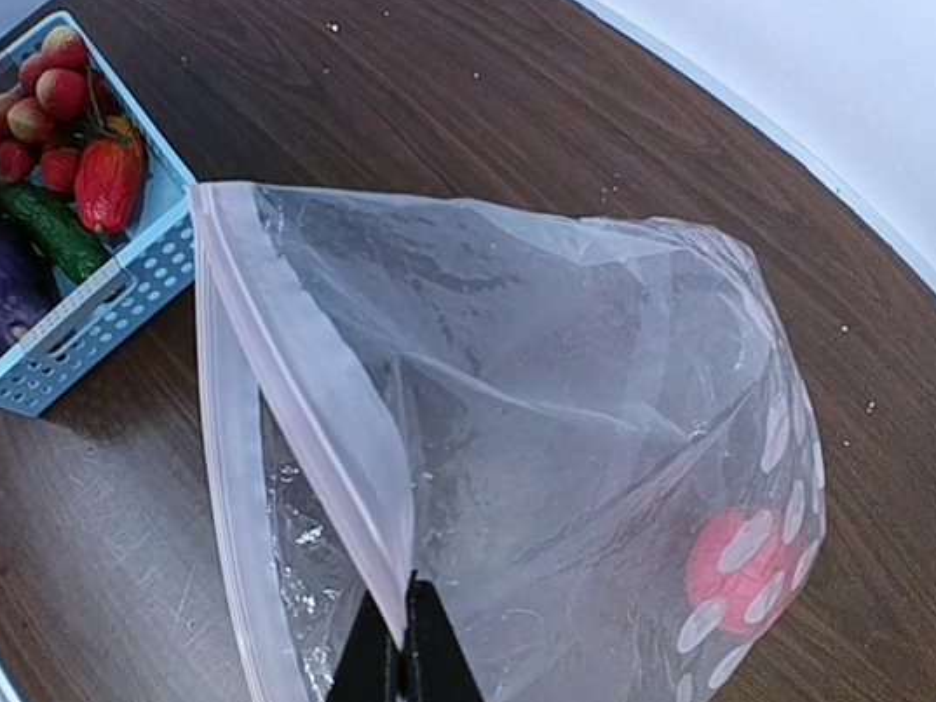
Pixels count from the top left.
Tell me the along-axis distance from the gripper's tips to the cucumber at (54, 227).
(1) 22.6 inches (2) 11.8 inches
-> 2
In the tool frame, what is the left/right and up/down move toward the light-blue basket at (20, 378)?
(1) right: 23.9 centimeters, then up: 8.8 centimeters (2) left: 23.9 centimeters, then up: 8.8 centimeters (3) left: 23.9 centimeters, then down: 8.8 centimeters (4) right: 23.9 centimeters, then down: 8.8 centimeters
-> 3
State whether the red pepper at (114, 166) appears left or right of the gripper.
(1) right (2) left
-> 2
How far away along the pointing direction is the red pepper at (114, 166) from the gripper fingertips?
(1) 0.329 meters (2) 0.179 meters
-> 1
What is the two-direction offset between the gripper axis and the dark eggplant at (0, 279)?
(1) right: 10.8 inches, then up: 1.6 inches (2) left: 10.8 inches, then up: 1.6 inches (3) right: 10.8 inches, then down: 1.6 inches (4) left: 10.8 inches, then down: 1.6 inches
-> 4
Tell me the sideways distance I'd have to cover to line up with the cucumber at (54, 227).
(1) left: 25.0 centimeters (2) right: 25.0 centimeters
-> 1
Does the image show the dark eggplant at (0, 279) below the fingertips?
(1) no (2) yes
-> 1
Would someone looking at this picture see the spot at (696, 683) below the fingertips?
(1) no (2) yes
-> 2
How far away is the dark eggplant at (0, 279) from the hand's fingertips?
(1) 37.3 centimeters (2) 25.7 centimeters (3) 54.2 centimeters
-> 1
